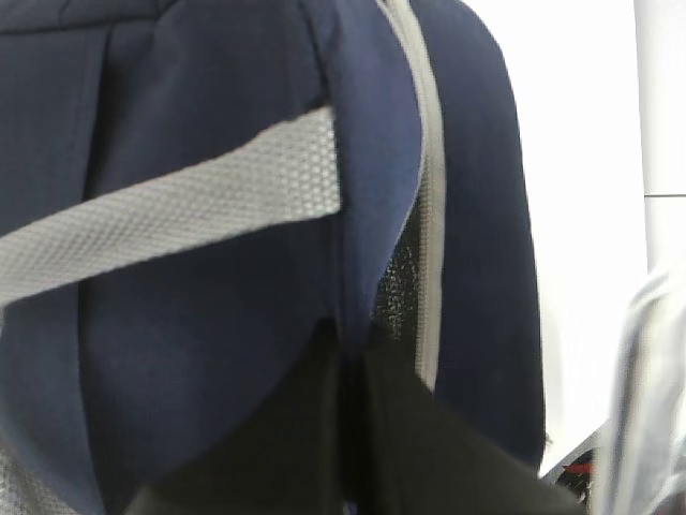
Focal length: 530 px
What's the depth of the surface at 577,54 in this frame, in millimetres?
Approximately 602 mm
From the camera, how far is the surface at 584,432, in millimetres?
Approximately 633 mm
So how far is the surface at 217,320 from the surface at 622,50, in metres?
Approximately 0.721 m
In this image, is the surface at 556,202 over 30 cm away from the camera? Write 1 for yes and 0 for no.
1
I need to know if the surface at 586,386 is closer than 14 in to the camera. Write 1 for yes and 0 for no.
0
